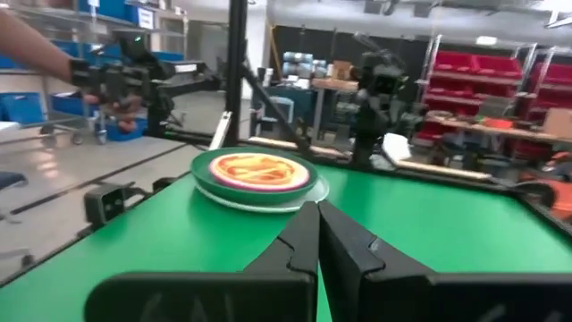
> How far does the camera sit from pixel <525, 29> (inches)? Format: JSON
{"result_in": 158.8}
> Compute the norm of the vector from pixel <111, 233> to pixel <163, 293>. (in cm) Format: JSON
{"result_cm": 41.3}
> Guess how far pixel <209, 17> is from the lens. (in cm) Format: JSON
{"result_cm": 458.5}
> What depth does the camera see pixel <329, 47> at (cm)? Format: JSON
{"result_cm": 431.0}
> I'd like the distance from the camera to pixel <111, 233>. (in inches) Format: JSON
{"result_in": 14.9}
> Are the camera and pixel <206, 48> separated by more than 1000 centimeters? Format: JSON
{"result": false}
